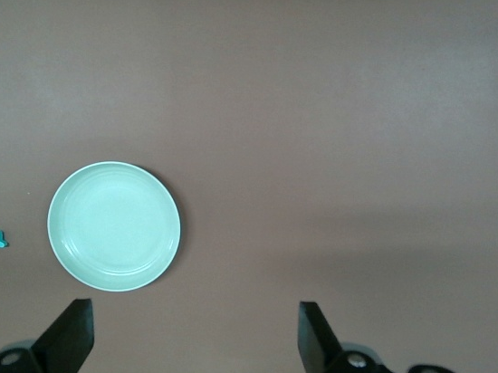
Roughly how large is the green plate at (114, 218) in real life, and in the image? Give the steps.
Real size ≈ 19.9 cm
Opposite edges: (66, 179), (161, 274)
Size in pixels = √((161 − 66)² + (274 − 179)²) = 134 px
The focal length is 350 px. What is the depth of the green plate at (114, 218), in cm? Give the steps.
Distance = focal length × real size / size in pixels = 350 × 19.9 / 134 = 52.0 cm
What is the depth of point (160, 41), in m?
0.52
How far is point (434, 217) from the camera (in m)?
0.54
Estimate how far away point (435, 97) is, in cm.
52.1
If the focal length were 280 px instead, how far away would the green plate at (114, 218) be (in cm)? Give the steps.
Distance = focal length × real size / size in pixels = 280 × 19.9 / 134 = 41.6 cm
